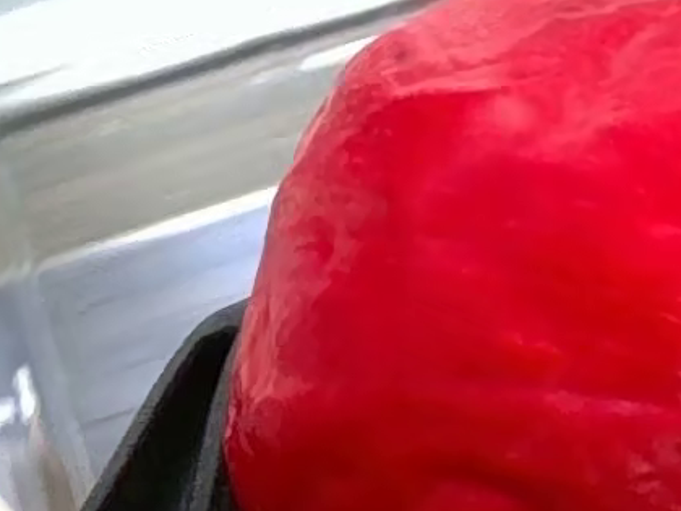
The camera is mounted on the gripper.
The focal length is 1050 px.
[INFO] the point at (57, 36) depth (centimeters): 42.9
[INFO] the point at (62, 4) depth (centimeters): 42.8
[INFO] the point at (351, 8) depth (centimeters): 44.6
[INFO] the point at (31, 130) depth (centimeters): 46.4
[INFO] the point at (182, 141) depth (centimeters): 45.0
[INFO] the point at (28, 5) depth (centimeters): 42.8
